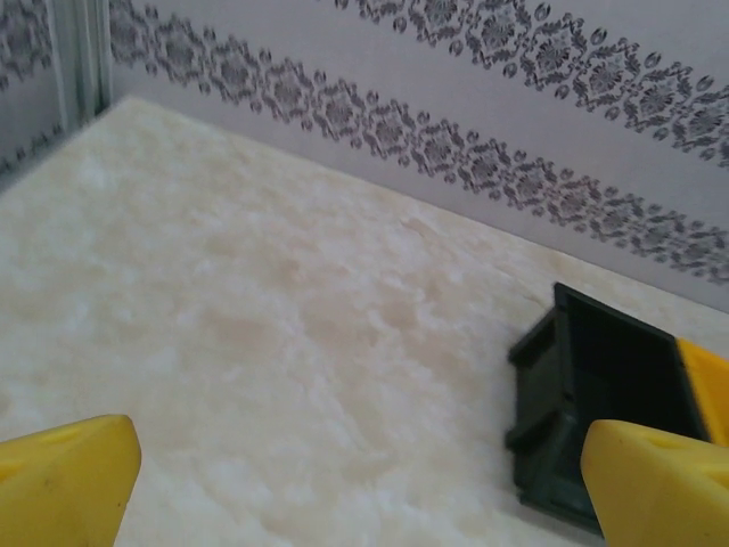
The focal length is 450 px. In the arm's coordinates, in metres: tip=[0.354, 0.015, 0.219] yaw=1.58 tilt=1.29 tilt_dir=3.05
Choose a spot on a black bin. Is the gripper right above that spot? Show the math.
Black bin: at (548, 389)
Going straight down, the gripper lands: below the image
Gap right in the image ~ 0.196 m
Gap up in the image ~ 0.138 m
Image right, in the arm's axes = (cos(yaw), sin(yaw)) = (cos(1.58), sin(1.58)) = (-0.009, 1.000)
Image up, in the arm's axes = (-sin(yaw), cos(yaw)) = (-1.000, -0.009)
Move = gap right * image right + gap up * image up = 0.196 * (-0.009, 1.000) + 0.138 * (-1.000, -0.009) = (-0.140, 0.195) m
Goal = tip + move = (0.354, 0.015) + (-0.140, 0.195) = (0.214, 0.210) m
Distance to move = sqrt((-0.140)**2 + 0.195**2) = 0.240 m
Lined up (within 0.02 m)? 0.240 >= 0.02, so no
